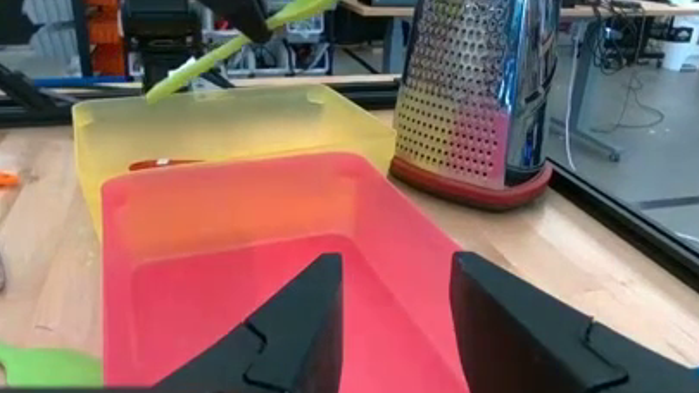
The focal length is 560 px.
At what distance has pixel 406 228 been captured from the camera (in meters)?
0.36

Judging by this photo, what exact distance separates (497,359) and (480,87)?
42.3 cm

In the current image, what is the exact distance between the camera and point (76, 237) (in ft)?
1.43

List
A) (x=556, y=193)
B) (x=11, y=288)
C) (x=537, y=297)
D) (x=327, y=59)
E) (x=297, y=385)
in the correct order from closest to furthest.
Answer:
(x=297, y=385)
(x=537, y=297)
(x=11, y=288)
(x=556, y=193)
(x=327, y=59)

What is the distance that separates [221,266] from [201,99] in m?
0.22

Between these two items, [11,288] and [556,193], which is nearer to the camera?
[11,288]

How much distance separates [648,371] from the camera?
0.06m

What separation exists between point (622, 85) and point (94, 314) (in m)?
4.67

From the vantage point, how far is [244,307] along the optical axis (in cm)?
36.7

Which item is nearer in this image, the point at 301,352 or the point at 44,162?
the point at 301,352

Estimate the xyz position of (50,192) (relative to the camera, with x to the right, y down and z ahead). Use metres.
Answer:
(-0.273, -0.004, 0.505)

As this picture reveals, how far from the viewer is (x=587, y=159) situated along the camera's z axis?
293.1 centimetres

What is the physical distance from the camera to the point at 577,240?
1.529ft

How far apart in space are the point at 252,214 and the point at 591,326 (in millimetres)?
372

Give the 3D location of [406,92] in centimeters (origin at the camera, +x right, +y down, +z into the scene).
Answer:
(5.4, -10.0, 52.9)

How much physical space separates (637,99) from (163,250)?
14.057 ft

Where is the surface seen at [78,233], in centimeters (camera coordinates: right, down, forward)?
(-21.6, 2.9, 44.2)

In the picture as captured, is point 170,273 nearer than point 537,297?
No

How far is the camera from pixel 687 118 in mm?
3631

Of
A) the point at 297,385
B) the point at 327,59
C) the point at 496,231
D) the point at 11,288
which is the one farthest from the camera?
the point at 327,59

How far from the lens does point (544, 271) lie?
1.387ft

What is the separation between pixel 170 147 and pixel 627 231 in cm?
43.1

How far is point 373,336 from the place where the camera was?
0.35 metres
